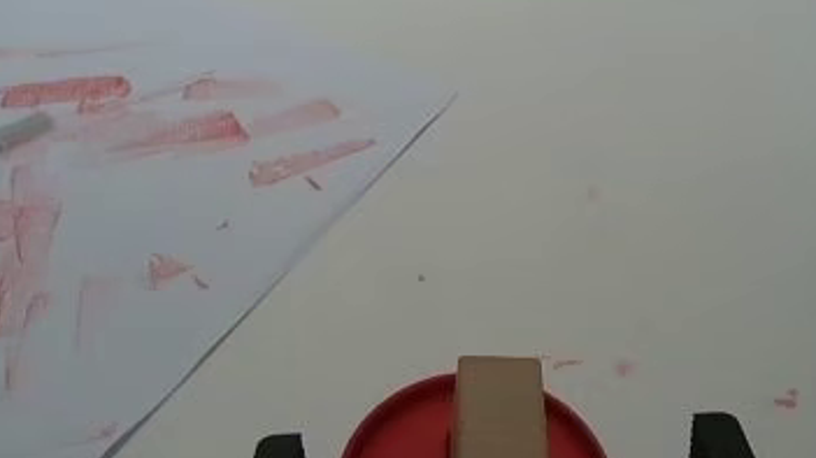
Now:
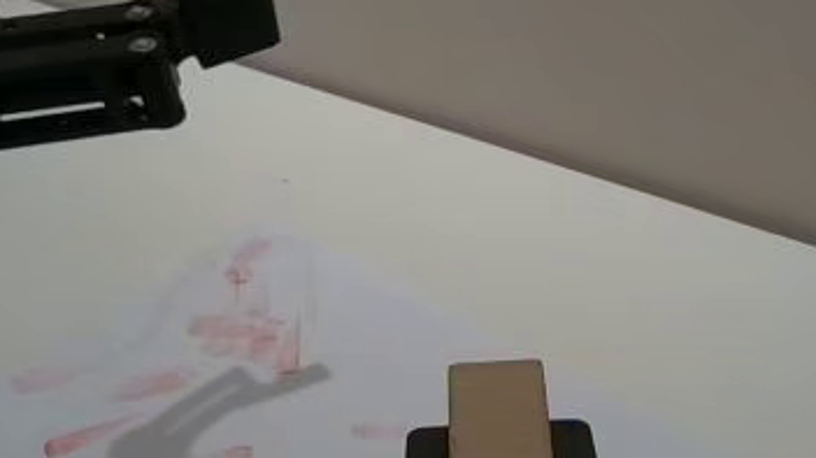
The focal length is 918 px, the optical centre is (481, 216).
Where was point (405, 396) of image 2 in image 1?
[45, 25]
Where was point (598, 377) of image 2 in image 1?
[255, 2]
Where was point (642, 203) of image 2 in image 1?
out of view
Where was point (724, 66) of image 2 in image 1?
out of view
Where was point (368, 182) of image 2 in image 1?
out of view
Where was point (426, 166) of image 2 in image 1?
out of view
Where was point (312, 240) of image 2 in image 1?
out of view
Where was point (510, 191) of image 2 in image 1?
out of view
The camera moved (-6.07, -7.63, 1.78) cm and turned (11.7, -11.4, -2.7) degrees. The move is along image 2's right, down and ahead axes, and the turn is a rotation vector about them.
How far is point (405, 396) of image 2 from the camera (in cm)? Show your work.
Match in image 1: (45, 25)
Lens distortion: small
Without the rotation = (45, 25) rotated by (-11.7, 11.4, 2.7) degrees = (263, 208)
Parallax in y = 208 − 396 = -188 px
Pixels from centre = 208 − 216 = -8 px
Depth = (focal length × move down − pixels from centre × move ahead) / parallax = (918 × (-7.63) − (-8) × 1.78) / (-188) = (-7004.34 − (-14.24)) / (-188) = -6990.1 / (-188) = 37.2 cm
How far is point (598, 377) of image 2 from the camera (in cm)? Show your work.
Match in image 1: (255, 2)
Lens distortion: small
Without the rotation = (255, 2) rotated by (-11.7, 11.4, 2.7) degrees = (451, 191)
Parallax in y = 191 − 377 = -186 px
Pixels from centre = 191 − 216 = -25 px
Depth = (focal length × move down − pixels from centre × move ahead) / parallax = (918 × (-7.63) − (-25) × 1.78) / (-186) = (-7004.34 − (-44.5)) / (-186) = -6959.84 / (-186) = 37.4 cm
